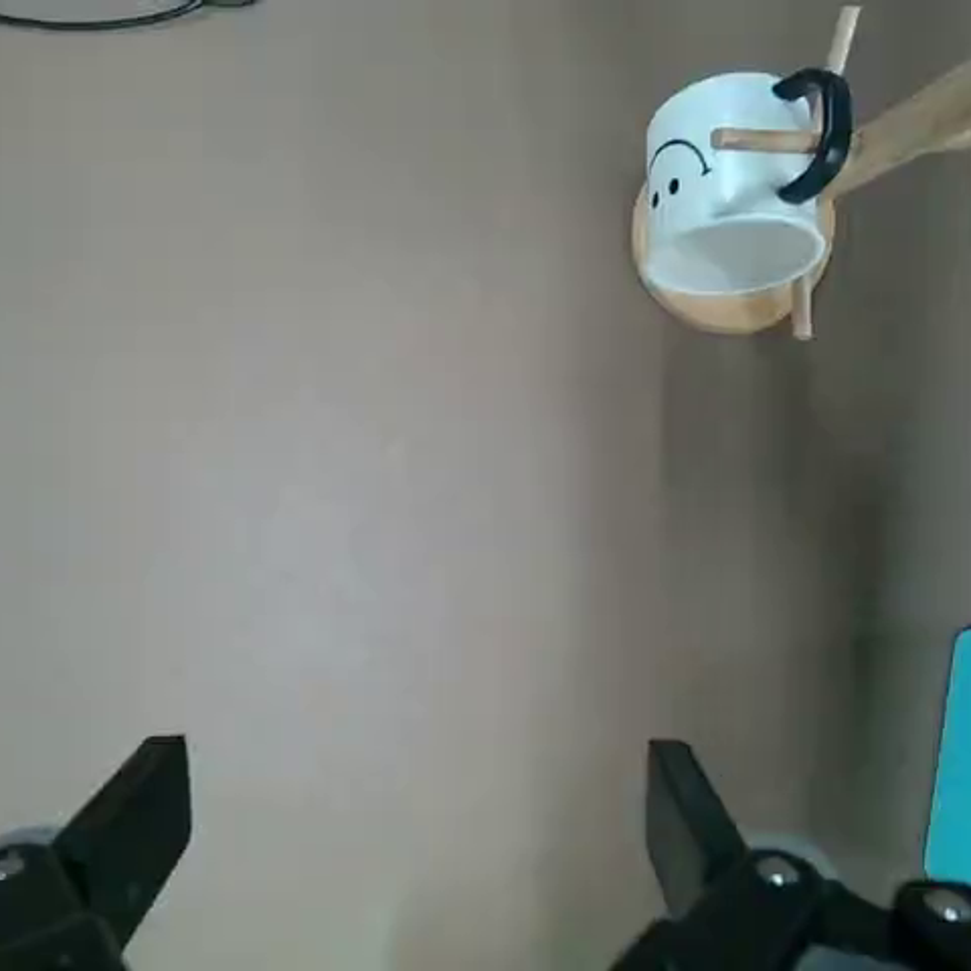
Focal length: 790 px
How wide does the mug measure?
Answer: about 9.8 cm
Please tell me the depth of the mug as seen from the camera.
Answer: about 40.1 cm
